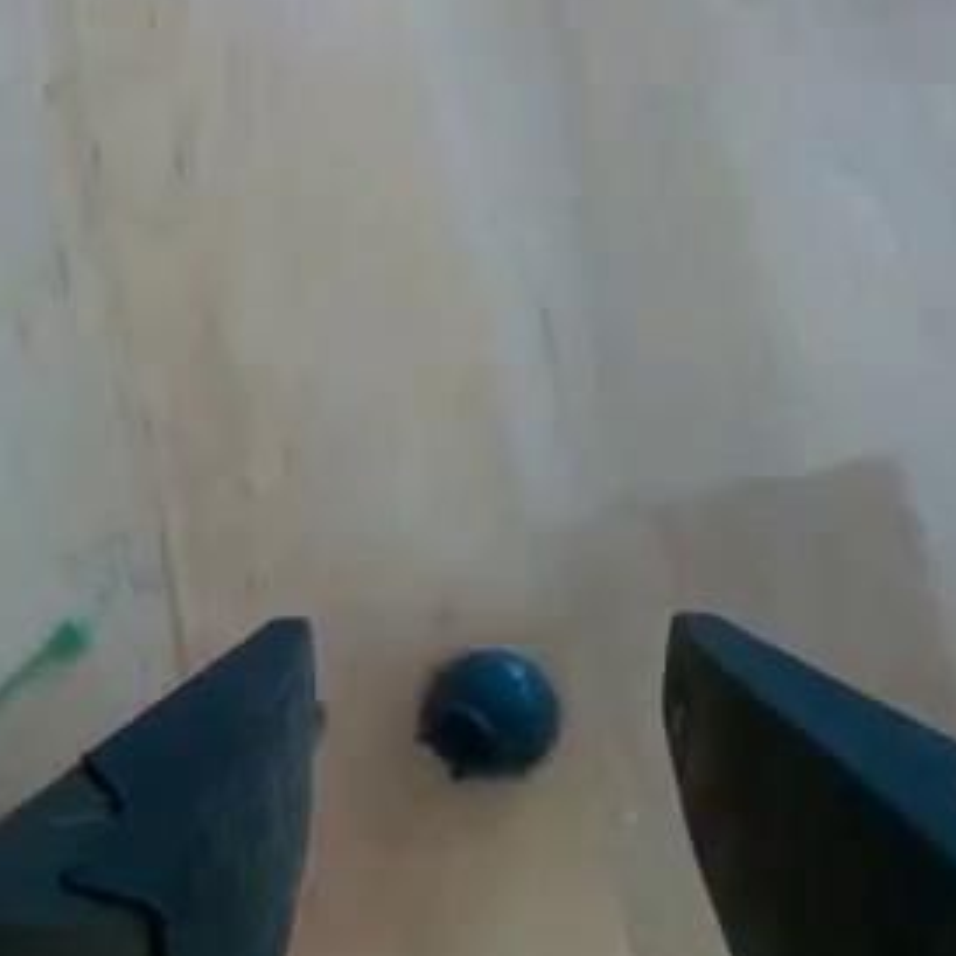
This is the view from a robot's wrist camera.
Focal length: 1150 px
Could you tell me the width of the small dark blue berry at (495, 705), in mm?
Looks like 16 millimeters.
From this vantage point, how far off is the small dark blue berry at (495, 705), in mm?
Depth: 131 millimeters.
